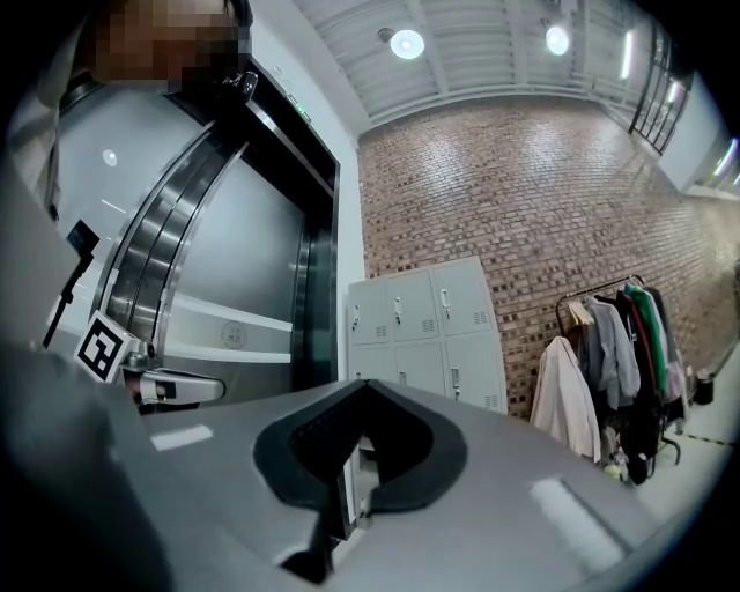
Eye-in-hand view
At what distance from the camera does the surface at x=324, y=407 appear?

approx. 6.8 centimetres

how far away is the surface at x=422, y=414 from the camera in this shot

approx. 6.3 centimetres

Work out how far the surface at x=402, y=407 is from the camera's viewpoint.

approx. 7.1 centimetres

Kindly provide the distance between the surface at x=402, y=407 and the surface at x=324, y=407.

approx. 3.6 centimetres

